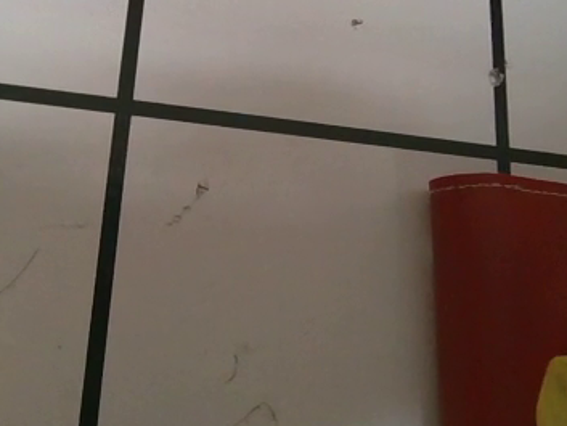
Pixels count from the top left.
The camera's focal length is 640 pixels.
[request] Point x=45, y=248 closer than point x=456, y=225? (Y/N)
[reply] Y
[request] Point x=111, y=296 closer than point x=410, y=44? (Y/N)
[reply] Y
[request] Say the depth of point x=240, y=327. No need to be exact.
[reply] 15 cm
